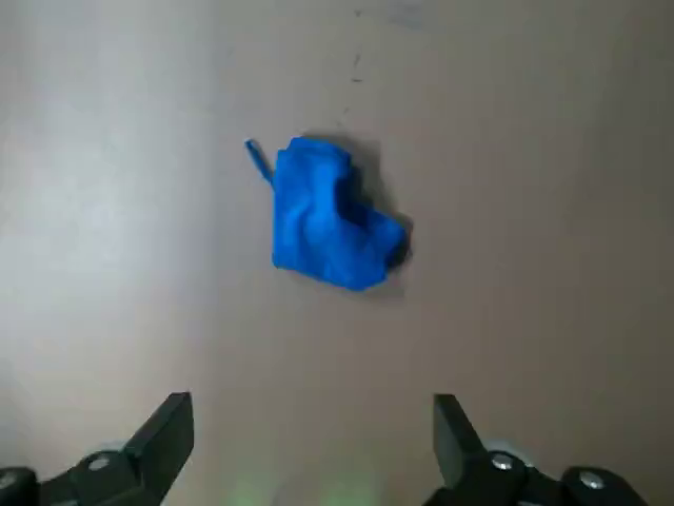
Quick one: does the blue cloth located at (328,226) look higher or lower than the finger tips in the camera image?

higher

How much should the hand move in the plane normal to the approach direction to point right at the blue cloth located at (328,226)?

0.2 cm to the left, 5.5 cm up

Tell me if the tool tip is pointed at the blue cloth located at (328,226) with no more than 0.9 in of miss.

no

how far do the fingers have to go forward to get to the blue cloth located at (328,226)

approximately 23.5 cm

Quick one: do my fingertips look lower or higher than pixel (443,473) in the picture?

higher

